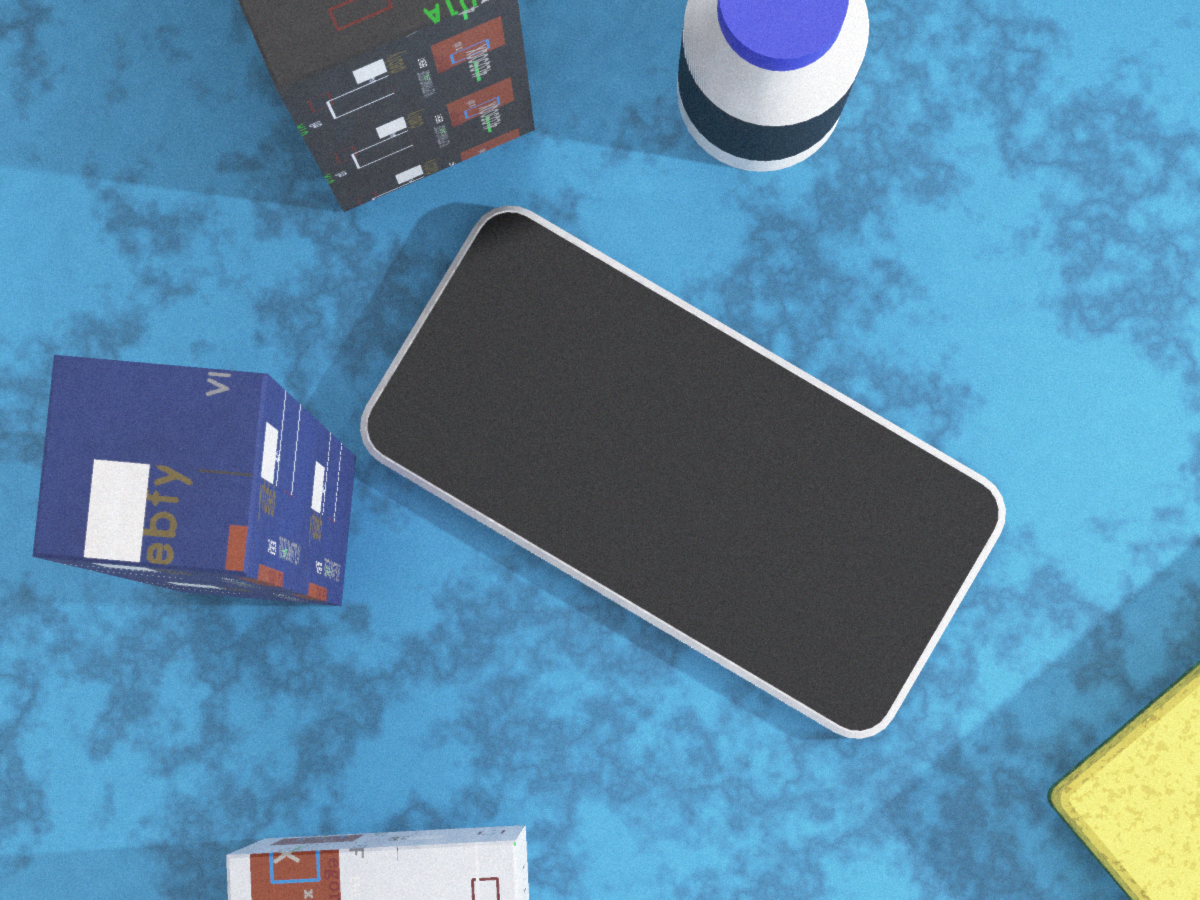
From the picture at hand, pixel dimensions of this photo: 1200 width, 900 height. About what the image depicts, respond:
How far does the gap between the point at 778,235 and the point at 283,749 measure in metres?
0.187

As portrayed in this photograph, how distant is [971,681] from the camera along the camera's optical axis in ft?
2.402

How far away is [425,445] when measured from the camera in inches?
28.73

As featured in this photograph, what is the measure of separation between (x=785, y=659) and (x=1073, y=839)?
8.9 cm

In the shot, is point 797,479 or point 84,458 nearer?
point 84,458

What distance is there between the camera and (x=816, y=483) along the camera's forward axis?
28.68 inches

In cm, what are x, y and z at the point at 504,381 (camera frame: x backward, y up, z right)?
(-73.1, 1.8, -2.5)

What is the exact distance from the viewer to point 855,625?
725 millimetres

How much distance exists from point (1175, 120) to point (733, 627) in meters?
0.179

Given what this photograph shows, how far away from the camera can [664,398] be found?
2.397 feet

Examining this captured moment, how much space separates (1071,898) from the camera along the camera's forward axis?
2.386ft

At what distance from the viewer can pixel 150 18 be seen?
0.748m

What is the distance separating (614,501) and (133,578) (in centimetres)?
14.3

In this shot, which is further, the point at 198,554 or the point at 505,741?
the point at 505,741

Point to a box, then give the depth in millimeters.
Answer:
[192, 482], 543 millimeters

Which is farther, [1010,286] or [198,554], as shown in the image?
[1010,286]

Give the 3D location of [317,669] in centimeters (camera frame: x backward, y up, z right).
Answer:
(-73.3, -5.7, -7.4)

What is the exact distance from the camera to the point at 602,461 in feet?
2.392
